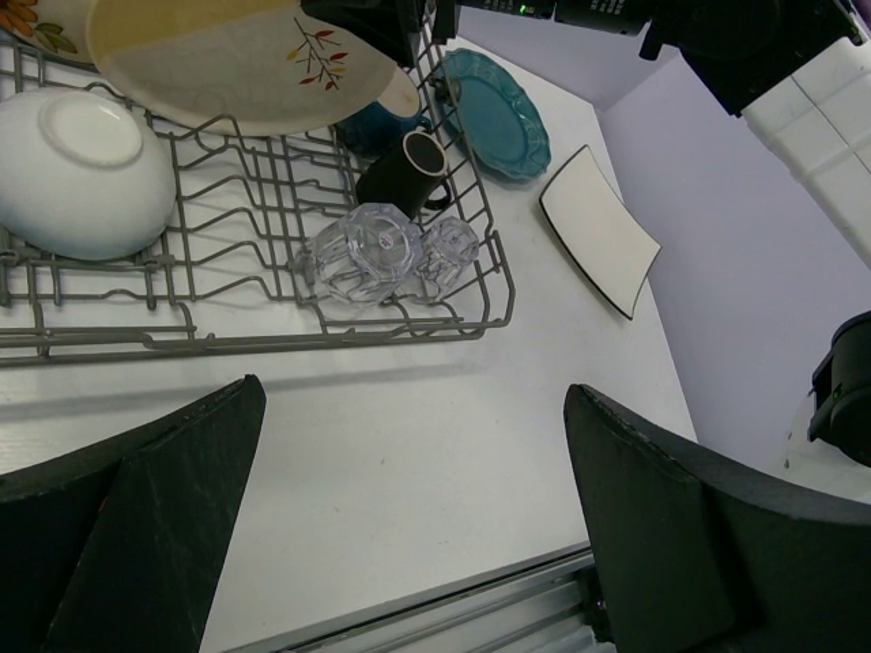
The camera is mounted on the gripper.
Question: The dark mug at pixel [403, 177] sits on which side of the fingers, left or right?
Answer: Left, as far as I can tell.

Question: Q: how far are the fingertips from the plate at pixel [259, 61]?
Answer: 38.8cm away.

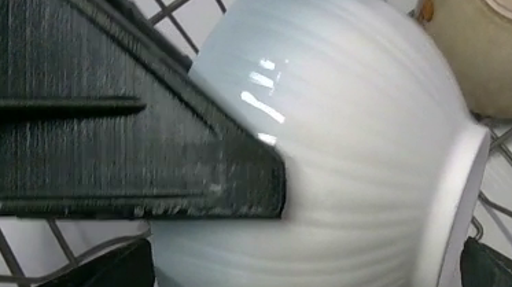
Question: Q: how far are the fingertips from the white bowl at pixel [330, 73]?
Answer: 5.2cm away.

